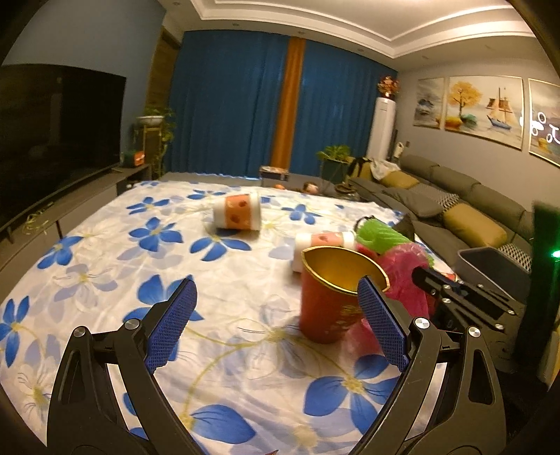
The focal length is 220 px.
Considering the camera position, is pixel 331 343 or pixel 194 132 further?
pixel 194 132

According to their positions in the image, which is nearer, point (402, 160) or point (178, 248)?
point (178, 248)

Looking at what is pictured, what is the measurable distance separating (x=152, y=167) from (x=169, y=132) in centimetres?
42.1

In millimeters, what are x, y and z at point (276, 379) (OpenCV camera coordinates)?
(-1, 132, 145)

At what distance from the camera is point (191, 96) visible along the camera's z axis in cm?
261.5

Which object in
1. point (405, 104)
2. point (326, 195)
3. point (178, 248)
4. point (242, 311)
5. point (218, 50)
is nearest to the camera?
point (242, 311)

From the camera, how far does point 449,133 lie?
178.3 cm

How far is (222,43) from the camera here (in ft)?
7.57

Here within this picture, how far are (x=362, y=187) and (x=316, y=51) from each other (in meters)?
2.30

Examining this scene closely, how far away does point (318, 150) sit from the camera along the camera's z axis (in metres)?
3.15

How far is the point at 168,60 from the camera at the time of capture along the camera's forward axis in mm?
2109

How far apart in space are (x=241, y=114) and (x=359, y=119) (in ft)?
6.10

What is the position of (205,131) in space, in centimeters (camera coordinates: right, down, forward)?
(-108.7, -136.8, 286.6)

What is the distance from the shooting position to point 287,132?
2.97m

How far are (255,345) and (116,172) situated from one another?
1.96 m

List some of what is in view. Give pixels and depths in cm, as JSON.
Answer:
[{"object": "upright red cup", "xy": [332, 297], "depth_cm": 15.4}]

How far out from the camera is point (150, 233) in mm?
311

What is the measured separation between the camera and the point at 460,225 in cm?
127.2
